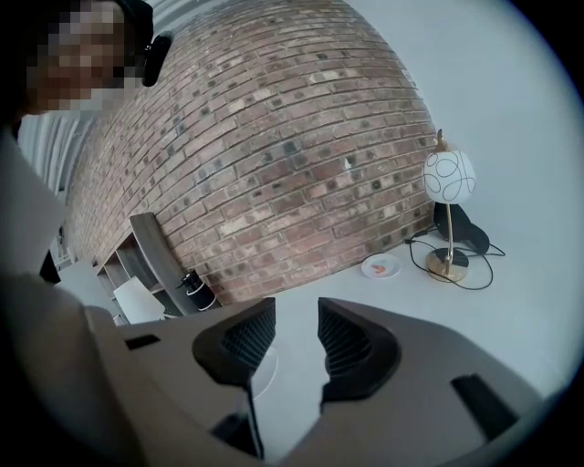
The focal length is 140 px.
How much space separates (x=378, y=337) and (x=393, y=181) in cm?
60.1

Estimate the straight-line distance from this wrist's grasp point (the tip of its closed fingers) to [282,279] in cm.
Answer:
49.0

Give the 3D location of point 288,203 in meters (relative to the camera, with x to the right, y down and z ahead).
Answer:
(-0.025, -0.096, 0.486)

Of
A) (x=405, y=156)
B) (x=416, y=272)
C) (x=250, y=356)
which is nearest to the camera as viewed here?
(x=250, y=356)

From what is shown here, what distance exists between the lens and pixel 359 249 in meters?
0.540

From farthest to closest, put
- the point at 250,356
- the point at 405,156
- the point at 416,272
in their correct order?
1. the point at 405,156
2. the point at 416,272
3. the point at 250,356

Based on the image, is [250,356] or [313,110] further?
[313,110]

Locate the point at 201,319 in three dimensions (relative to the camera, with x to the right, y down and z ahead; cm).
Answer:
(-5.2, 4.9, 6.0)

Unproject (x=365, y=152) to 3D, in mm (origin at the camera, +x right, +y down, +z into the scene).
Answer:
(256, -288, 439)

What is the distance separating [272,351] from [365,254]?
0.492 metres

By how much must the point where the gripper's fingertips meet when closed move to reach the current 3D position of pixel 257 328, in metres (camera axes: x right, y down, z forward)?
(-0.018, 0.012, -0.028)

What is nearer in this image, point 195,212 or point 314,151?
point 314,151

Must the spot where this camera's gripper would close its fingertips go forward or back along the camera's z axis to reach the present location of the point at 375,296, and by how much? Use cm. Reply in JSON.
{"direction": "forward", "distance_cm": 26.7}

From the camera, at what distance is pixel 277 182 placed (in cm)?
46.5

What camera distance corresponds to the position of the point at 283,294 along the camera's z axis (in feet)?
1.855

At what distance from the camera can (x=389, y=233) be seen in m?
0.526

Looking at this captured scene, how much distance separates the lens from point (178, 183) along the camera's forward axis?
1.470 feet

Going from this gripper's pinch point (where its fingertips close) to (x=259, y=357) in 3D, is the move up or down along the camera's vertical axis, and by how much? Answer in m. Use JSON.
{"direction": "down", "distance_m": 0.037}

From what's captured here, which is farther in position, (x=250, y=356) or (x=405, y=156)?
(x=405, y=156)

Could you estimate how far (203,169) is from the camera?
43.9cm

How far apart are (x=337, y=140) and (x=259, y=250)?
1.640 ft

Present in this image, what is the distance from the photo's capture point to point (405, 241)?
528mm

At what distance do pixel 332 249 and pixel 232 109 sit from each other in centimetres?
66.0

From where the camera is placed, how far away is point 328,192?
1.570 feet

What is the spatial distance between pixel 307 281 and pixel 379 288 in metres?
0.289

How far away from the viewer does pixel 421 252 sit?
434mm

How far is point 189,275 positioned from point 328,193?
0.625 metres
